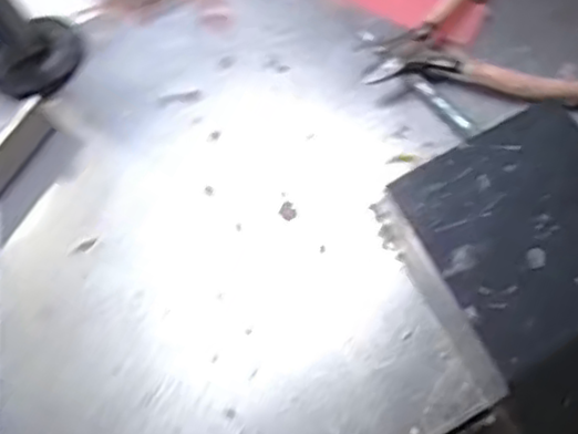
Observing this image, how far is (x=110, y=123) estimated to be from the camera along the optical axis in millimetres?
472

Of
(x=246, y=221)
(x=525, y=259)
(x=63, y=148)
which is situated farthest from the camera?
(x=63, y=148)

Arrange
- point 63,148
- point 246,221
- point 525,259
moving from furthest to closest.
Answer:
point 63,148, point 246,221, point 525,259

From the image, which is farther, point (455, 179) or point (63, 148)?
point (63, 148)

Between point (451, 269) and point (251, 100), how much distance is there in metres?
0.200

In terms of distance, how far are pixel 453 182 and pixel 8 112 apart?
30.3 centimetres

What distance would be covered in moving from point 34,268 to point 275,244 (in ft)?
0.416

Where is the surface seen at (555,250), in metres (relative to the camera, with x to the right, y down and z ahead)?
(0.101, 0.013, 0.288)

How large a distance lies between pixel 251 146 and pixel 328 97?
51mm

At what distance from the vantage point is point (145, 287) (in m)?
0.419

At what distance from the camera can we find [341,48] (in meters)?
0.453

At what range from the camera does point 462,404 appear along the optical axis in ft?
1.165

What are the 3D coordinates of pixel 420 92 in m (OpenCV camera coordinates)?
(0.073, -0.069, 0.424)

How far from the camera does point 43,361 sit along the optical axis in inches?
16.40

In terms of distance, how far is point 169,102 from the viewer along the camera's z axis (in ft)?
1.540

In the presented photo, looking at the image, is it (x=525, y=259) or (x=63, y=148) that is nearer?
(x=525, y=259)

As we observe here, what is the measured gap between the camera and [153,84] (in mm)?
478

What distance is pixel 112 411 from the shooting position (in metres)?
0.396

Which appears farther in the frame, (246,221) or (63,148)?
(63,148)

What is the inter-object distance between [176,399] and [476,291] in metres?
0.166

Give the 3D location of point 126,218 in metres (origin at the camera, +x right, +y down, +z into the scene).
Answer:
(-0.084, -0.001, 0.439)

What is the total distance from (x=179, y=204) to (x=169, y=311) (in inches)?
2.29

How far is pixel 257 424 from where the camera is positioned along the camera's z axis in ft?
1.230
